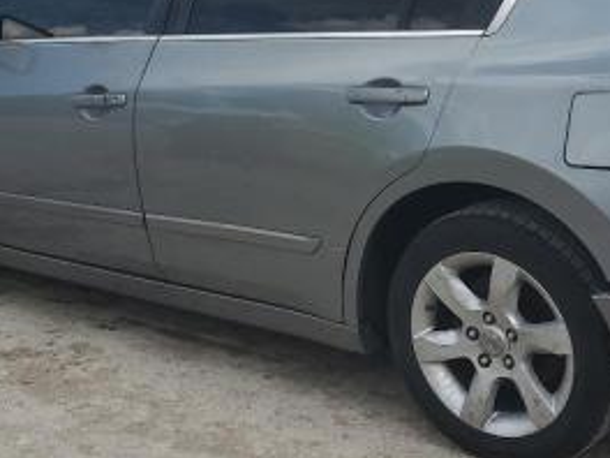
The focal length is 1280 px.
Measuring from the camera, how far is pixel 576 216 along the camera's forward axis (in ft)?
9.53

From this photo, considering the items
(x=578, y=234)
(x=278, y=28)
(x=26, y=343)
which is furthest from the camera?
(x=26, y=343)

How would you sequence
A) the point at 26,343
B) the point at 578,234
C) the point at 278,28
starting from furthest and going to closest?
the point at 26,343 → the point at 278,28 → the point at 578,234

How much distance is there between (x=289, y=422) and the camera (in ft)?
12.1

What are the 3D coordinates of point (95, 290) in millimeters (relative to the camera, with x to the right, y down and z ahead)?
(-764, 222, 4797)

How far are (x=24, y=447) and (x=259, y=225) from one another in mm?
886

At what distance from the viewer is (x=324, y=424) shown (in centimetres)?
366

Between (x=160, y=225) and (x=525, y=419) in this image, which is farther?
(x=160, y=225)

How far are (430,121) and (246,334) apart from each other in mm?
1444

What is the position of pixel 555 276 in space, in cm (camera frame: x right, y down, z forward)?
(59, 11, 299)

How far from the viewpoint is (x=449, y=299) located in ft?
10.6

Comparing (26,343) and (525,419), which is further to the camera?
(26,343)

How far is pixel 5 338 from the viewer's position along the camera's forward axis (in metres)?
4.47

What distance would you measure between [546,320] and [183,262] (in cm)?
125

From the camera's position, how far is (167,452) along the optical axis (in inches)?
139

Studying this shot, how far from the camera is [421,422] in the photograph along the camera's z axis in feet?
11.9

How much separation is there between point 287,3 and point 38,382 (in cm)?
143

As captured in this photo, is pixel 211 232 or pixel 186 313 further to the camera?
pixel 186 313

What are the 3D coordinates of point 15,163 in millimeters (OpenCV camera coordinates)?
(-964, -222, 4356)

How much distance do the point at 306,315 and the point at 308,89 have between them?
653mm

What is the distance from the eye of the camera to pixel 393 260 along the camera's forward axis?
3.47 metres

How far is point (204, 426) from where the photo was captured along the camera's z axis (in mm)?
3688

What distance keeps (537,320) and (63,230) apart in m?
1.79
